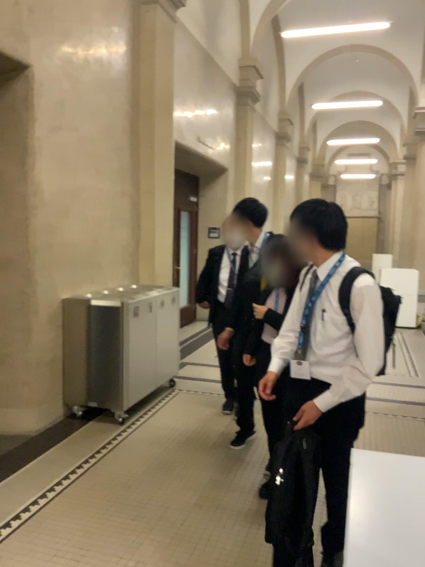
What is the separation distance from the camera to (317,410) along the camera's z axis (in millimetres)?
2003

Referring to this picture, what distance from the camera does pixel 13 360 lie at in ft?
12.7

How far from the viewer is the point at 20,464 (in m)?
3.38

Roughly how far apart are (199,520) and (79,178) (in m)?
2.94

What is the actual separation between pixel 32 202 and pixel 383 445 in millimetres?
3202

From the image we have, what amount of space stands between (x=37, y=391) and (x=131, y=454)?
3.35 ft

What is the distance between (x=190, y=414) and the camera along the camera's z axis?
4.32 m

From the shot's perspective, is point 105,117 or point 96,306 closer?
point 96,306

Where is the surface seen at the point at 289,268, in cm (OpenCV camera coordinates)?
(39, -8, 260)

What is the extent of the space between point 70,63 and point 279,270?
2.71m

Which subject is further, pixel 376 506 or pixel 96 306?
pixel 96 306

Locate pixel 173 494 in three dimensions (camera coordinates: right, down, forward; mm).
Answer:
(-228, 1248, 3010)

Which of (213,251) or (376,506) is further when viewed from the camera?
(213,251)

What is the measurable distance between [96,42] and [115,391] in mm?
3075

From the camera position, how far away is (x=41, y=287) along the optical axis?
3.98m

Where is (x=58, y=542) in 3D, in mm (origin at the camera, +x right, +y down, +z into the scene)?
(-769, 1289, 2547)

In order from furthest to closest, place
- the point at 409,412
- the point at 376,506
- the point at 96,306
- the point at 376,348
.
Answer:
the point at 409,412, the point at 96,306, the point at 376,348, the point at 376,506

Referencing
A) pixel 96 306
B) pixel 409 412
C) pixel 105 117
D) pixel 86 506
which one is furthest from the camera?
pixel 105 117

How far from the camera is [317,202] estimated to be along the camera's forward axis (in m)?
2.08

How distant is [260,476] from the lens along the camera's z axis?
10.5 ft

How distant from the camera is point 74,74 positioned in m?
4.22

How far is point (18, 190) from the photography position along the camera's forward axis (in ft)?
12.2

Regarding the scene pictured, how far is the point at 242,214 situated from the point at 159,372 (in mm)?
2156
